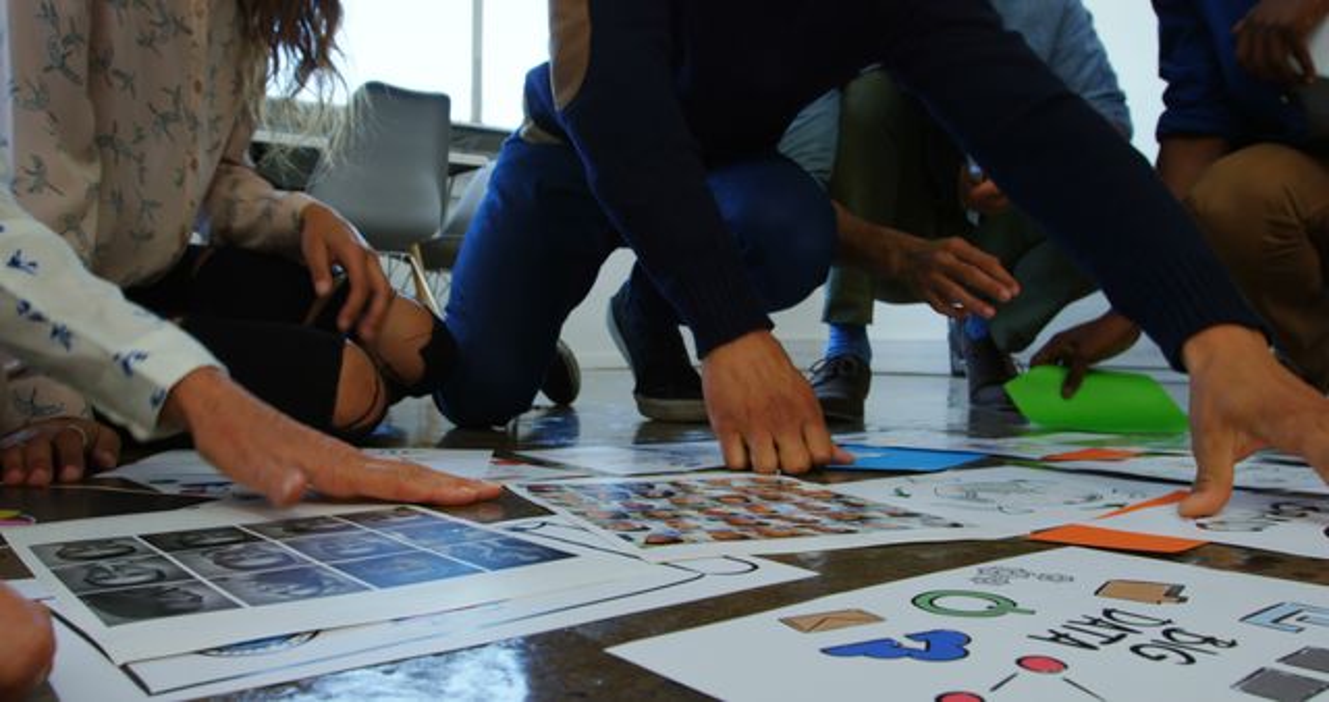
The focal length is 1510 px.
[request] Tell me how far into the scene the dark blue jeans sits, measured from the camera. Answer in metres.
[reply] about 1.70 meters
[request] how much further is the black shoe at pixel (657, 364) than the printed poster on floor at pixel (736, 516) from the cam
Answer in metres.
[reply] about 0.93 meters
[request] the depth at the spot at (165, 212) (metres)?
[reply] about 1.42 meters
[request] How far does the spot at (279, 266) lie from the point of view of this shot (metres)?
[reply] about 1.58 meters
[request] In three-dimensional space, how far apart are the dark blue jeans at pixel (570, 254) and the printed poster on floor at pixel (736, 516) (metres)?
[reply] about 0.69 meters
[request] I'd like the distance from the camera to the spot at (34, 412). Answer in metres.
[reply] about 1.27 meters
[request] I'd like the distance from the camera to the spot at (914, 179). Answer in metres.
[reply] about 2.04 meters
